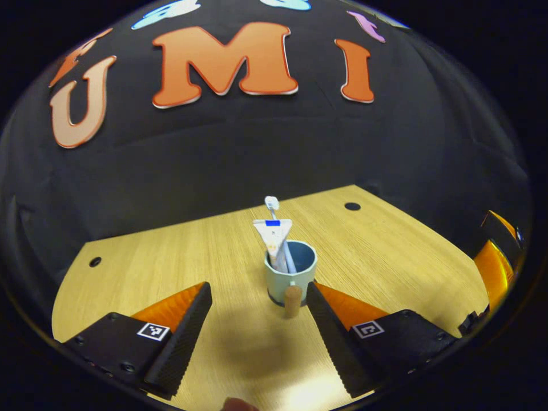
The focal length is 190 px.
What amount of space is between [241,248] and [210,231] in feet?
0.38

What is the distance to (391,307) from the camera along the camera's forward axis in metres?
0.22

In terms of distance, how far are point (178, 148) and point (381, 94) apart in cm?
65.7

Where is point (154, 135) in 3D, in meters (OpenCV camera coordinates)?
(-0.263, -0.183, 0.318)

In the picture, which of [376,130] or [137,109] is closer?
[137,109]

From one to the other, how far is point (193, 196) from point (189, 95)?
11.41 inches

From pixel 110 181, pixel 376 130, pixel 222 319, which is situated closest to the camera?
pixel 222 319

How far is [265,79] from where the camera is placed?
1.060ft

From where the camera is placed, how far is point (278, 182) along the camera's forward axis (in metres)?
0.51

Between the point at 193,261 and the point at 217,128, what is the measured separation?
349mm

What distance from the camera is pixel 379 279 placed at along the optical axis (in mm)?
283

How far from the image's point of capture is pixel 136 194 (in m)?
0.38

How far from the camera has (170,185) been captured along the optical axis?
1.324 feet

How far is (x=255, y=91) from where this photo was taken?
1.112 feet

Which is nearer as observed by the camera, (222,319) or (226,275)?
(222,319)

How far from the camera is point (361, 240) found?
398 millimetres

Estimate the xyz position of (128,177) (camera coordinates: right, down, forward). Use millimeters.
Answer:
(-359, -84, 345)

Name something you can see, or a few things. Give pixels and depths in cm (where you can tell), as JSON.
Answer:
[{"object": "wooden desktop", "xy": [162, 268], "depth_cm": 33.8}, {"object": "toothbrush", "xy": [272, 203]}, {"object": "white toothpaste tube", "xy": [273, 235]}, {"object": "pale blue cup", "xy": [290, 277]}]
